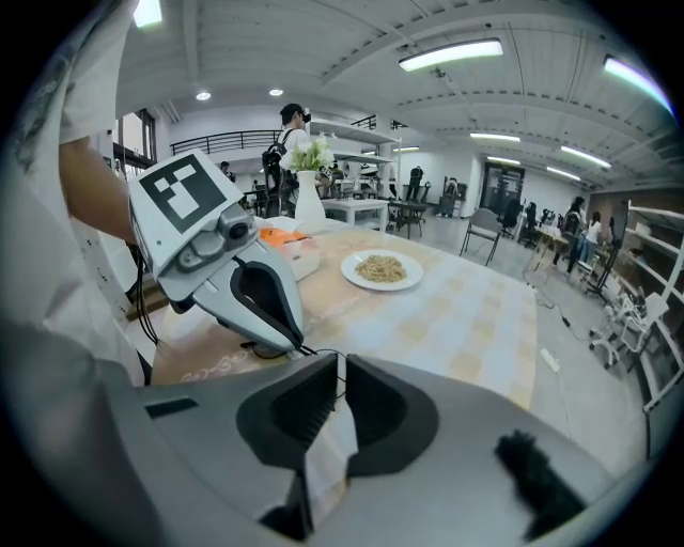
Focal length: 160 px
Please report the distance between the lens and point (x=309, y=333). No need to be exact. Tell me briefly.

About 0.2 m.

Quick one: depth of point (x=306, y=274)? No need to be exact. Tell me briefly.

Around 0.3 m.

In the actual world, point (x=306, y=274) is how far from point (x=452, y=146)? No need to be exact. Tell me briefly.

approx 6.4 m

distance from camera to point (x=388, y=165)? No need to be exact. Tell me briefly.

Somewhere near 2.7 m.

